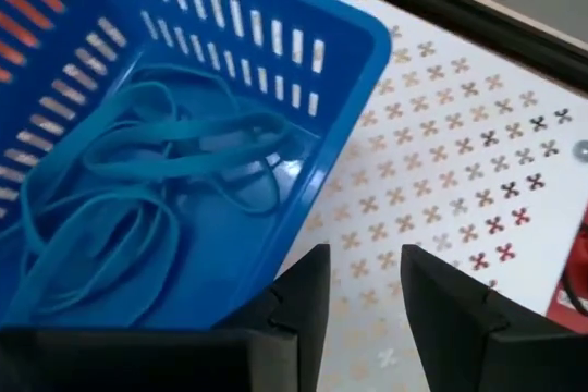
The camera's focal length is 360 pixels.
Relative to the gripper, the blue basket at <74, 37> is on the left.
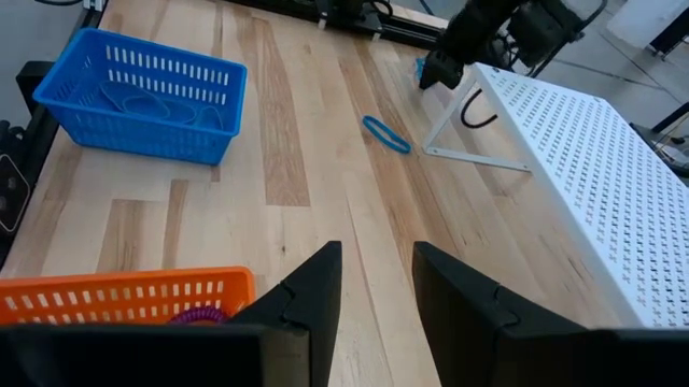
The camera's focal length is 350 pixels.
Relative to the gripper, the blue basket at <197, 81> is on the left.
